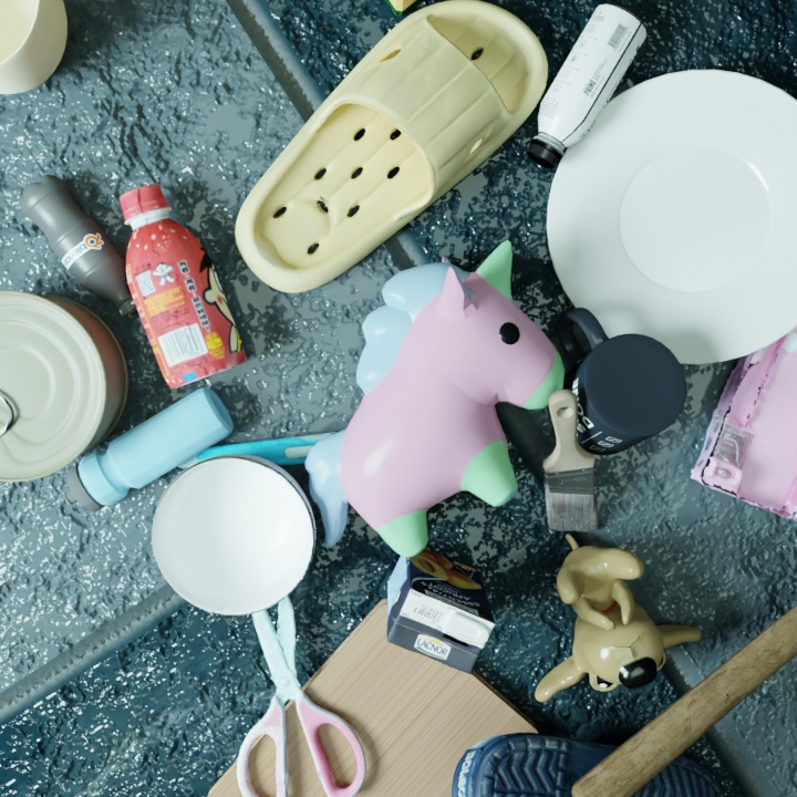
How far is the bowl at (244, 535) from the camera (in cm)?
72.9
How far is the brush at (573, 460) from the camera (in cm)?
71.7
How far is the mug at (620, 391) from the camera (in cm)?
71.6
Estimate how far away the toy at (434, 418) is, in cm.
70.8
